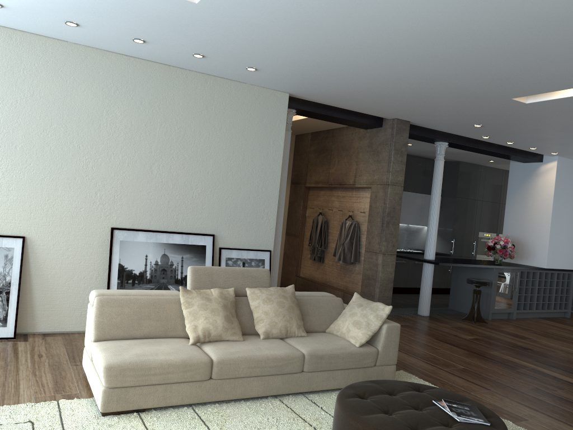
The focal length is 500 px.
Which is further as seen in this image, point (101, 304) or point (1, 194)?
point (1, 194)

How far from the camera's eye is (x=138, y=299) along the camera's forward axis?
4.01m

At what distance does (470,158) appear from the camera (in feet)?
34.3

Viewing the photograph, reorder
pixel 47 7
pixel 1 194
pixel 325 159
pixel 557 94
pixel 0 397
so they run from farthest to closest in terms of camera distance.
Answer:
pixel 325 159 > pixel 557 94 > pixel 1 194 > pixel 47 7 > pixel 0 397

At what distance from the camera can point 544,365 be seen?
5.86 metres

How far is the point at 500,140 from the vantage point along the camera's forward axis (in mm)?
8116

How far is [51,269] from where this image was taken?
5100 mm

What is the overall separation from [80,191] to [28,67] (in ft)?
4.27

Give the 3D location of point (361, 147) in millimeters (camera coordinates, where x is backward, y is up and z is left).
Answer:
(-7831, 1064, -1188)

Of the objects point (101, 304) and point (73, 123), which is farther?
point (73, 123)

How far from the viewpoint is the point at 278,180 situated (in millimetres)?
6308

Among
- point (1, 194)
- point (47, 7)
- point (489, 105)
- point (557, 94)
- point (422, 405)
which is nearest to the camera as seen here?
point (422, 405)

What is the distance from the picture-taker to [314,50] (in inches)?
179

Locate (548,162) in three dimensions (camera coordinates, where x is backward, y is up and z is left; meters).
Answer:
(-9.21, 0.98, -4.86)

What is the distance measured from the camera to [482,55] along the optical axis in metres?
4.25

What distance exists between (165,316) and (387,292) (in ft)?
13.4

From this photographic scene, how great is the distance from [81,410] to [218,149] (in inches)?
132

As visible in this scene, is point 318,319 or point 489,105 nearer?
point 318,319

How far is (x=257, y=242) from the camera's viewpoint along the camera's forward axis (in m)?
6.21

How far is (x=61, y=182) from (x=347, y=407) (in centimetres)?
371

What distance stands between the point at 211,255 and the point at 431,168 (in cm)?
690

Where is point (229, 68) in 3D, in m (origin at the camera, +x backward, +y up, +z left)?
(-5.46, 1.61, 0.63)

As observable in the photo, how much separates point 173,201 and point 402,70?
112 inches
